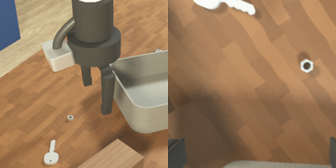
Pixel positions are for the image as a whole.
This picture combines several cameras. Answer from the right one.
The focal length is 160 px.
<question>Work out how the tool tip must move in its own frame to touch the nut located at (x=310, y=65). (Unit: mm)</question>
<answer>right 39; up 39; forward 59</answer>
